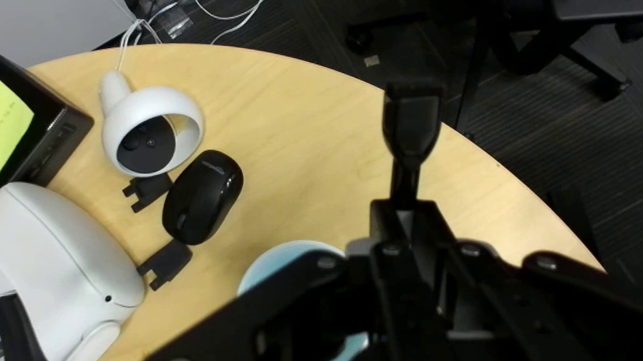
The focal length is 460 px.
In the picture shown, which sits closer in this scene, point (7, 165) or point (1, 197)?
point (1, 197)

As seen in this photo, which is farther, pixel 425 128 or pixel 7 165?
pixel 7 165

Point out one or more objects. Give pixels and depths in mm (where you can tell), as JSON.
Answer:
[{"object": "black mouse", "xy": [202, 197], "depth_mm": 428}, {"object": "white controller", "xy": [152, 132], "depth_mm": 452}, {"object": "cup", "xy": [281, 262]}]

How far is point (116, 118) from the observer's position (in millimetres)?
389

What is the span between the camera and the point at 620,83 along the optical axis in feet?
3.482

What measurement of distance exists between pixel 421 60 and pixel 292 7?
39.7 centimetres

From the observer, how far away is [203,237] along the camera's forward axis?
437 millimetres

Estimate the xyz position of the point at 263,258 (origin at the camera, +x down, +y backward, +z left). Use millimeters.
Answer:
(55, -324, 41)

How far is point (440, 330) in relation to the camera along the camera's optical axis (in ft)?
0.292

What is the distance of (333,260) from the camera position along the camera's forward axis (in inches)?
4.72

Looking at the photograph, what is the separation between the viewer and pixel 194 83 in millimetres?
487

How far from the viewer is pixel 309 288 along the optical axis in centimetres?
10.8

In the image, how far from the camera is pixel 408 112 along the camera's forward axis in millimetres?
145

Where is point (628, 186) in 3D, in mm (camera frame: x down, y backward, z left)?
(14, -1085, -720)

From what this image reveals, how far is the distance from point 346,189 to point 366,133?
2.33 inches

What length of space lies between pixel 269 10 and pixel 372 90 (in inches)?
37.34

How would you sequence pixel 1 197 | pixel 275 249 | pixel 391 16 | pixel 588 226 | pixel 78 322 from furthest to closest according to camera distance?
1. pixel 391 16
2. pixel 588 226
3. pixel 1 197
4. pixel 78 322
5. pixel 275 249

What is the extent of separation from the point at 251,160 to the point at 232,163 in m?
0.028
